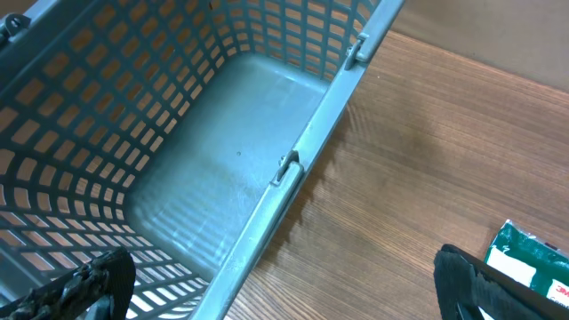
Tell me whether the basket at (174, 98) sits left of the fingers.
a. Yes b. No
a
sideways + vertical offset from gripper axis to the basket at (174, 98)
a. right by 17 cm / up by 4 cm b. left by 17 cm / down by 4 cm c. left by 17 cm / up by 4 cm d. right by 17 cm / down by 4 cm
b
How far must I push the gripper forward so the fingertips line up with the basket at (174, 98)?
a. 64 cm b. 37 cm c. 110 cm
b
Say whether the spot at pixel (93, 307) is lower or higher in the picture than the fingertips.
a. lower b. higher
a
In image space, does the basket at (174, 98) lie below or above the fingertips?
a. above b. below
a
